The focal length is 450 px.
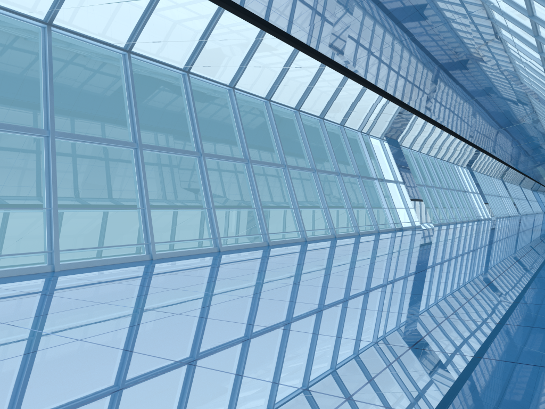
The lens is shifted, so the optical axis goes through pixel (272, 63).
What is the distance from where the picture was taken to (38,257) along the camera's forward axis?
51273 mm

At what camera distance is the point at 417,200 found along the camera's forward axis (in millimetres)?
21066

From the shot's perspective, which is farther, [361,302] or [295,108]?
[295,108]

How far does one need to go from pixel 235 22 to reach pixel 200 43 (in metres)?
1.94

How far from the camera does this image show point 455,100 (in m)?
12.7

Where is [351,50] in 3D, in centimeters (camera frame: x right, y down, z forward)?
(145, -24, 834)

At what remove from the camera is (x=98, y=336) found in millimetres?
3216

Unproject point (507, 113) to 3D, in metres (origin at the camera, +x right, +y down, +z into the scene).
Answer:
(8.03, 1.68, 15.40)

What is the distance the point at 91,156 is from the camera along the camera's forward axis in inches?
2106

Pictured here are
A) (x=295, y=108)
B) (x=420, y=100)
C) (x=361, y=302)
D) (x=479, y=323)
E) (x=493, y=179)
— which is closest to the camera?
(x=479, y=323)

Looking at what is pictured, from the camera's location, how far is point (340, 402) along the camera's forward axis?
205 centimetres

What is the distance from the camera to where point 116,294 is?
4907 millimetres

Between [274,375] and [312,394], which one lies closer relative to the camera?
[312,394]

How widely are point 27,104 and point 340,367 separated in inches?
2471

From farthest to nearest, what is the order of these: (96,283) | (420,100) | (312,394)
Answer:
(420,100), (96,283), (312,394)

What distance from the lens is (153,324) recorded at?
11.7ft

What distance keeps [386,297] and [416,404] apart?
2674 mm

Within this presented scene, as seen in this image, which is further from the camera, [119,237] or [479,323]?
[119,237]

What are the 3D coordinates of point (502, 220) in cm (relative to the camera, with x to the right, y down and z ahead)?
(1822, 1235, 3566)

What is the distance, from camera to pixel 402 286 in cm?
513

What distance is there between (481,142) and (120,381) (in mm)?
20155

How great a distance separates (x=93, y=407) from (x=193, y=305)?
91.1 inches

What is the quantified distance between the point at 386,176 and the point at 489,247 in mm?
10856
